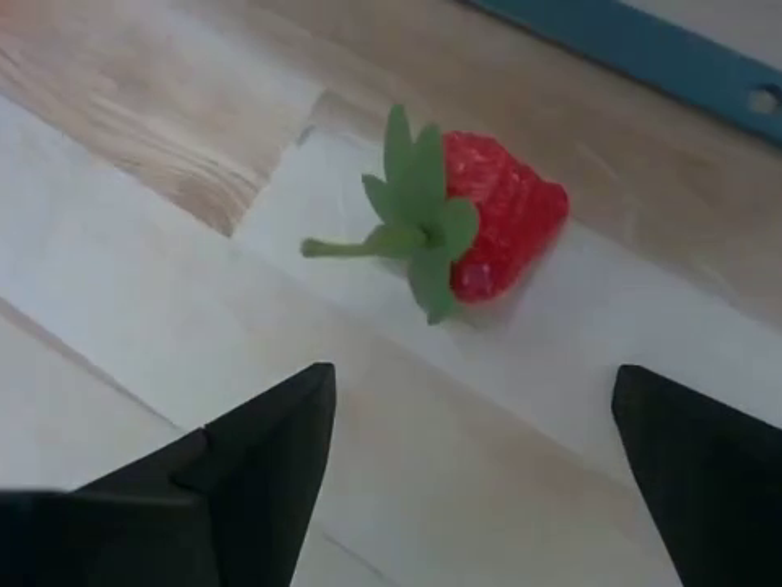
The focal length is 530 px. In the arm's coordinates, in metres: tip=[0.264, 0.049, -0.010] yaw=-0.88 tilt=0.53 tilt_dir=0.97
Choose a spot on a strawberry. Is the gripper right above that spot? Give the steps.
Strawberry: at (471, 214)
Spot straight below the gripper: (480, 383)
Error right in the picture: about 0.001 m
Error up in the picture: about 0.029 m
Picture right, in the arm's axes = (cos(yaw), sin(yaw)) = (cos(-0.88), sin(-0.88)) = (0.637, -0.771)
Picture up, in the arm's axes = (-sin(yaw), cos(yaw)) = (0.771, 0.637)
Move = error right * picture right + error up * picture up = 0.001 * (0.637, -0.771) + 0.029 * (0.771, 0.637) = (0.023, 0.018) m
Target = tip + move = (0.264, 0.049) + (0.023, 0.018) = (0.287, 0.067) m
Distance to move = sqrt(0.023^2 + 0.018^2) = 0.029 m
Lined up (within 0.02 m)? 0.029 >= 0.02, so no
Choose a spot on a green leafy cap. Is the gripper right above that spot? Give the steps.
Green leafy cap: at (424, 233)
Spot straight below the gripper: (480, 383)
Error right in the picture: about -0.008 m
Error up in the picture: about 0.028 m
Picture right, in the arm's axes = (cos(yaw), sin(yaw)) = (cos(-0.88), sin(-0.88)) = (0.637, -0.771)
Picture up, in the arm's axes = (-sin(yaw), cos(yaw)) = (0.771, 0.637)
Move = error right * picture right + error up * picture up = -0.008 * (0.637, -0.771) + 0.028 * (0.771, 0.637) = (0.016, 0.024) m
Target = tip + move = (0.264, 0.049) + (0.016, 0.024) = (0.280, 0.073) m
Distance to move = sqrt(0.016^2 + 0.024^2) = 0.029 m
Lined up (within 0.02 m)? 0.029 >= 0.02, so no
